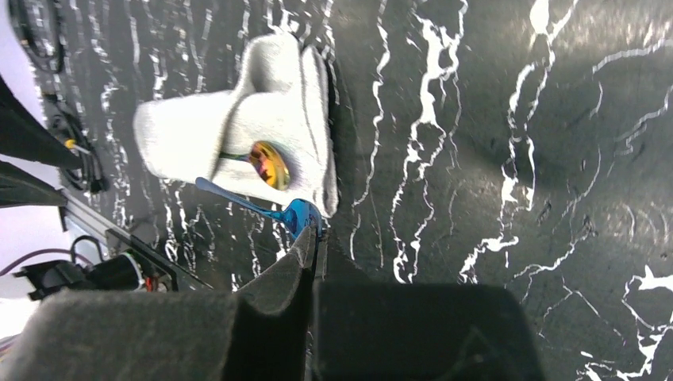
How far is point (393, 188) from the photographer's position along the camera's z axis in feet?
0.848

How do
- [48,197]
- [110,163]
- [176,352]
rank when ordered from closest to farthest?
[176,352] < [48,197] < [110,163]

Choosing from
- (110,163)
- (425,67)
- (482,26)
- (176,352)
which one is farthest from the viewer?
(110,163)

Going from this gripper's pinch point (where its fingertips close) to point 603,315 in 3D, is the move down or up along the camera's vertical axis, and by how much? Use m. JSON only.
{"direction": "down", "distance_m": 0.055}

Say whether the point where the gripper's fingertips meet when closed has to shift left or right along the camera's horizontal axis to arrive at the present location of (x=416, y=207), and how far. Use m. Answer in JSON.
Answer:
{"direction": "right", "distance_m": 0.066}

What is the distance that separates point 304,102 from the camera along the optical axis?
246 mm

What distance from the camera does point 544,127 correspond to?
0.634 feet

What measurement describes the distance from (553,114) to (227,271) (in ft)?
1.217

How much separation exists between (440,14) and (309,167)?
13.9 cm

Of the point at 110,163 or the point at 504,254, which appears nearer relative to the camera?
the point at 504,254

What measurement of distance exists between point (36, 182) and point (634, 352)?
456 millimetres

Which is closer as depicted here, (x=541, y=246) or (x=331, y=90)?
(x=541, y=246)

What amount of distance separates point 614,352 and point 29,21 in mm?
810

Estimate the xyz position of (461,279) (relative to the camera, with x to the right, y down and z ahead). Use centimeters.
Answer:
(9.0, 6.2, 24.8)

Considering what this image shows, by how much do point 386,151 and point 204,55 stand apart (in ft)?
0.691

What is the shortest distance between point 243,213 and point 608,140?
12.31 inches

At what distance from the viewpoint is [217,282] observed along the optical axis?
442 millimetres

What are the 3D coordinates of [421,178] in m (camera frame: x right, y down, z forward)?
(0.060, -0.011, 0.244)

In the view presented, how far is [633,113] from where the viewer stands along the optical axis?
17.0 centimetres

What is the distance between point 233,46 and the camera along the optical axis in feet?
1.011

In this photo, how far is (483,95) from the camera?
0.206 metres

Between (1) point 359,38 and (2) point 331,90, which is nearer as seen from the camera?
(1) point 359,38

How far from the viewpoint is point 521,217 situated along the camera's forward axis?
213mm

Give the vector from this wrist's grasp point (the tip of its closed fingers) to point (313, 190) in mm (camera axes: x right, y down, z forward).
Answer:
(-11, -21, 126)

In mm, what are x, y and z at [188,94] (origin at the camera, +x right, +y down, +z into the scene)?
(-158, -106, 364)

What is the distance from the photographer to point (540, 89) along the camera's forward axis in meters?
0.189

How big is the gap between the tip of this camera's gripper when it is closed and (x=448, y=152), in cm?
12.2
